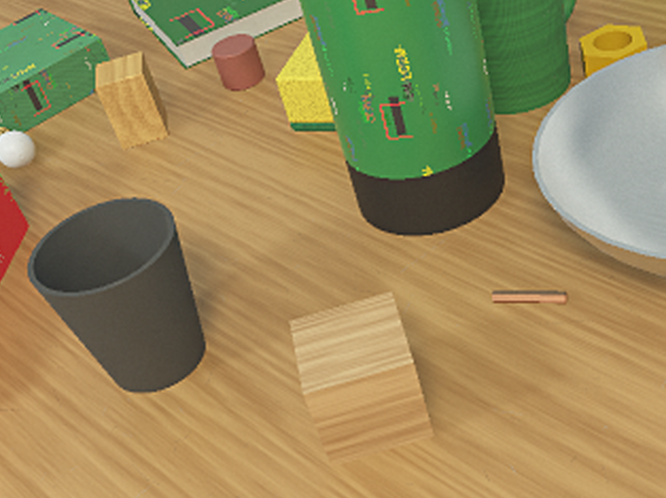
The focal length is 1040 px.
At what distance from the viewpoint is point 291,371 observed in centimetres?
52.1

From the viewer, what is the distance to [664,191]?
55.2 centimetres

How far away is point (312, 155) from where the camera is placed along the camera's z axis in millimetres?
673

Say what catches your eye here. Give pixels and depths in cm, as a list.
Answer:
- cylinder (238,62): 75.0 cm
- block (132,100): 71.7 cm

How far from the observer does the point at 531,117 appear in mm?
646

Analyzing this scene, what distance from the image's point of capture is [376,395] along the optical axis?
44.4cm
